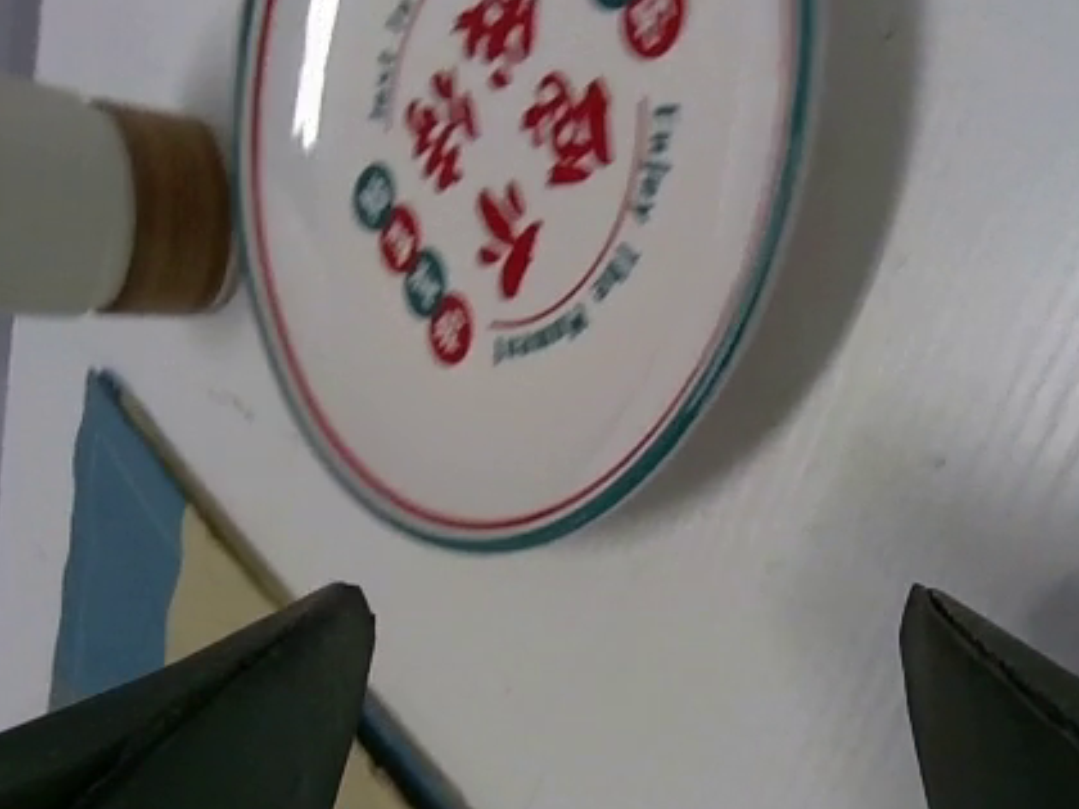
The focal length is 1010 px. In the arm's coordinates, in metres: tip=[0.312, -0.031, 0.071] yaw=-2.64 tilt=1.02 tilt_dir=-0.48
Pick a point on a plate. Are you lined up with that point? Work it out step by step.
Plate: at (527, 96)
Going straight down, the gripper lands at: (850, 568)
Offset right in the picture ≈ -0.090 m
Offset up in the picture ≈ 0.103 m
Picture right, in the arm's axes = (cos(yaw), sin(yaw)) = (cos(-2.64), sin(-2.64)) = (-0.877, -0.481)
Picture up, in the arm's axes = (-sin(yaw), cos(yaw)) = (0.481, -0.877)
Move = offset right × picture right + offset up × picture up = -0.090 × (-0.877, -0.481) + 0.103 × (0.481, -0.877) = (0.128, -0.047) m
Goal = tip + move = (0.312, -0.031) + (0.128, -0.047) = (0.440, -0.078) m
Length of the move = √(0.128² + (-0.047)²) = 0.136 m
Lined up (within 0.02 m)? 0.136 ≥ 0.02, so no
